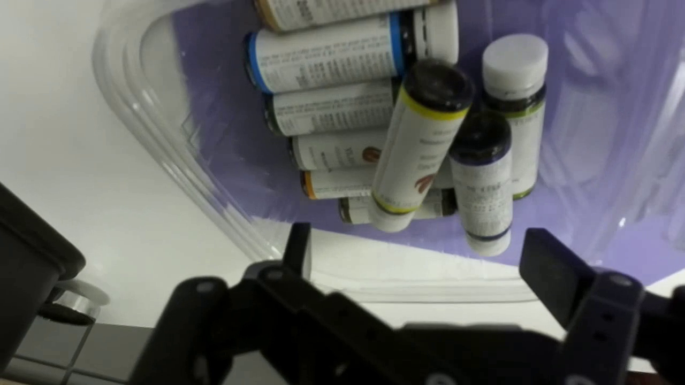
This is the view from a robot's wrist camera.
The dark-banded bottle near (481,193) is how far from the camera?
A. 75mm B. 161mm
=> B
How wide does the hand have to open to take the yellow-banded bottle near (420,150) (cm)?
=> 2.3cm.
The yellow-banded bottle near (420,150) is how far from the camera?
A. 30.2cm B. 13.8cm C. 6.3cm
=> B
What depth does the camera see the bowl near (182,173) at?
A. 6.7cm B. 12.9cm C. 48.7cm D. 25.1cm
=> D
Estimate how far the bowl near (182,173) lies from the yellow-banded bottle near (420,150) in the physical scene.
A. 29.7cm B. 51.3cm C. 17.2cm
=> C
